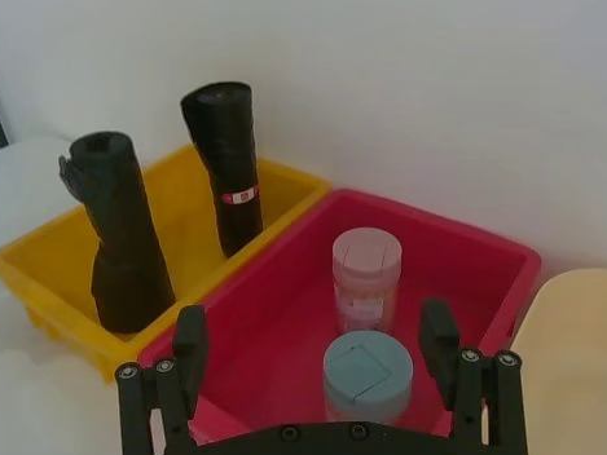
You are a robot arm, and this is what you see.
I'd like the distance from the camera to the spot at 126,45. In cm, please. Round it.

About 54 cm

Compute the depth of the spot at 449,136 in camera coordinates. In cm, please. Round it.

About 38 cm

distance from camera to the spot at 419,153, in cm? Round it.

About 40 cm

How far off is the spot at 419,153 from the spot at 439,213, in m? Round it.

About 0.05 m

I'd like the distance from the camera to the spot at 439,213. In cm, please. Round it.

About 42 cm

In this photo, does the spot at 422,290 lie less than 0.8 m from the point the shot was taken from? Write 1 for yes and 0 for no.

1

